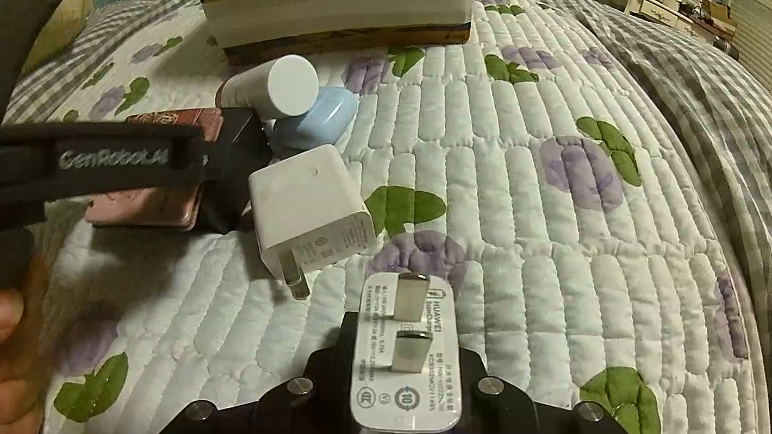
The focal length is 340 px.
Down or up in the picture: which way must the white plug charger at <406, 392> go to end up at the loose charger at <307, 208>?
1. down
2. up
2. up
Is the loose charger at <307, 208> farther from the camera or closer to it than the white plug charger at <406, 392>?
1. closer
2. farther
2. farther
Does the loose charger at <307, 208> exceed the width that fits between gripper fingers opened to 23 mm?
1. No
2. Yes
2. Yes
